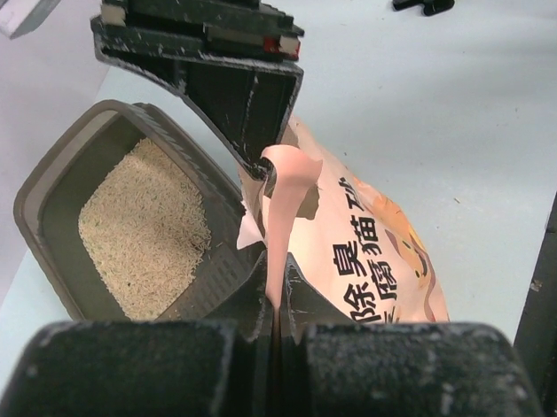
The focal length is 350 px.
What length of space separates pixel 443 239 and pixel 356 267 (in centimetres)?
22.1

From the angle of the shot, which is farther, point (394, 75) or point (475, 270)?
point (394, 75)

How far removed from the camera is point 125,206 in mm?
534

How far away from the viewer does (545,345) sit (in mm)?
323

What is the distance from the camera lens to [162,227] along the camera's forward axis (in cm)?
49.8

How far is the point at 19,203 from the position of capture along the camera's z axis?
0.459 meters

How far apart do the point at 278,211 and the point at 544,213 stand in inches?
14.56

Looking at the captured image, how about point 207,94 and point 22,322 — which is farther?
point 22,322

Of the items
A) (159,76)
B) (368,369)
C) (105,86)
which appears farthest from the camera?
(105,86)

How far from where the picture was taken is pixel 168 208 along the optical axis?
505mm

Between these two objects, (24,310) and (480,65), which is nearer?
(480,65)

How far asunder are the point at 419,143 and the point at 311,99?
0.156 metres

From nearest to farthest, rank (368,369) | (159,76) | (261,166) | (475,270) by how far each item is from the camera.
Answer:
(368,369) < (159,76) < (261,166) < (475,270)

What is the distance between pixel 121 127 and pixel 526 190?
1.724 feet

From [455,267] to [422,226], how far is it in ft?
0.181

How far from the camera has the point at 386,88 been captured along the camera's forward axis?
0.439 meters

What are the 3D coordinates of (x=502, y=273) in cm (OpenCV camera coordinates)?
(22.9, 6.6, 34.8)

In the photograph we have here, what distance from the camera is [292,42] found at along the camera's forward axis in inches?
6.84

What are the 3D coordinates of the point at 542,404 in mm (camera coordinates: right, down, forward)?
(243, 180, 312)

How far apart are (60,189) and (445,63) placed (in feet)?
1.818

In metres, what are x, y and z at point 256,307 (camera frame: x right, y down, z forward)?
(-0.005, 0.025, 0.087)

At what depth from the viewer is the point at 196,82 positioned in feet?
0.599

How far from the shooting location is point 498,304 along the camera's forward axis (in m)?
0.342
